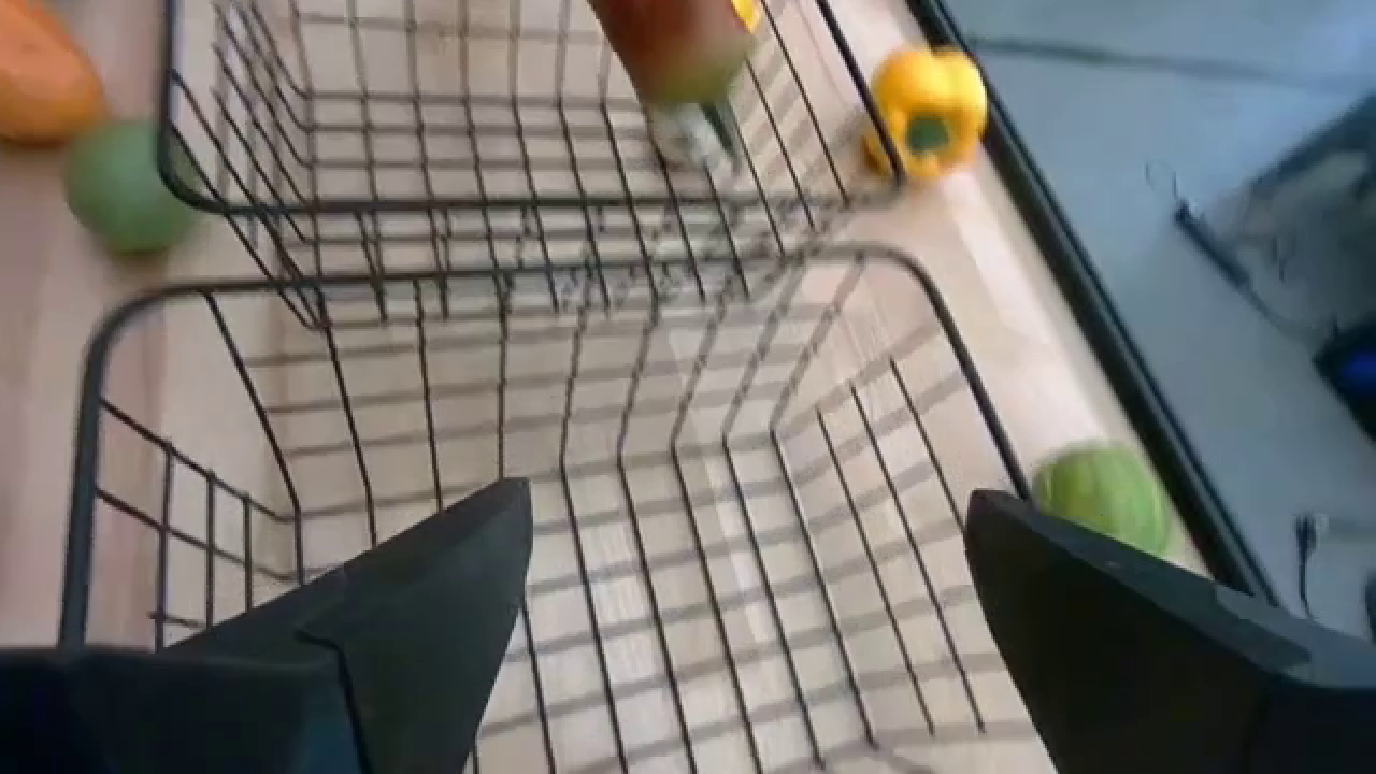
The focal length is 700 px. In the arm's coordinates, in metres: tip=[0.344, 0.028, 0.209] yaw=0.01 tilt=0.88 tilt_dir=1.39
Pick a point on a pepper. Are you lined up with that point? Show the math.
Pepper: pixel (929, 84)
Spot straight below the gripper: (605, 676)
Offset right in the image ~ 0.181 m
Offset up in the image ~ 0.353 m
Image right, in the arm's axes = (cos(yaw), sin(yaw)) = (cos(0.01), sin(0.01)) = (1.000, 0.010)
Image up, in the arm's axes = (-sin(yaw), cos(yaw)) = (-0.010, 1.000)
Move = offset right * image right + offset up * image up = 0.181 * (1.000, 0.010) + 0.353 * (-0.010, 1.000) = (0.177, 0.355) m
New position = tip + move = (0.344, 0.028) + (0.177, 0.355) = (0.521, 0.383) m
Length of the move = sqrt(0.177**2 + 0.355**2) = 0.397 m
Lined up (within 0.02 m)? 0.397 >= 0.02, so no
